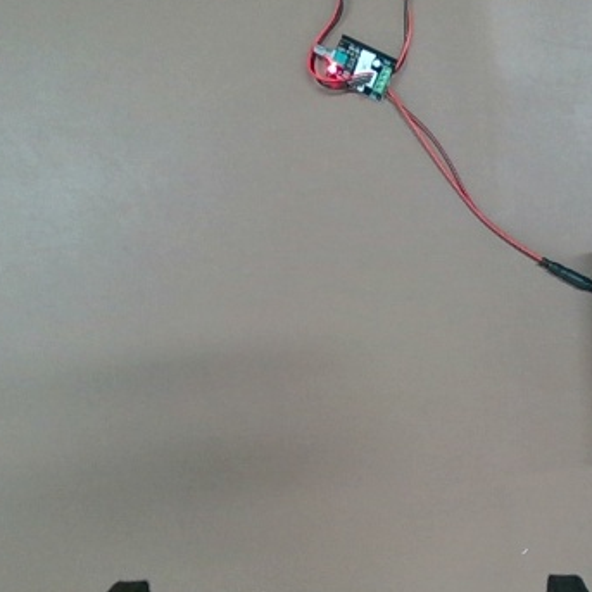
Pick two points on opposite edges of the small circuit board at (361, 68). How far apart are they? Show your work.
Physical span ≈ 5.0 cm
Edge pixels: (333, 54), (388, 81)
Apparent span = √((388 - 333)² + (81 - 54)²) = 61 px
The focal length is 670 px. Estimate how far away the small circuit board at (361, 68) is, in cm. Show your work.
Distance from the camera = focal length × physical span / apparent span = 670 × 5.0 / 61 = 54.9 cm
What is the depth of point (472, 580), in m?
0.63
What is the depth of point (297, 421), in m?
0.60
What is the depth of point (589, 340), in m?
0.58
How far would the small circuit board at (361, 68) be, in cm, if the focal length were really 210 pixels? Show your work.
Distance from the camera = focal length × physical span / apparent span = 210 × 5.0 / 61 = 17.2 cm
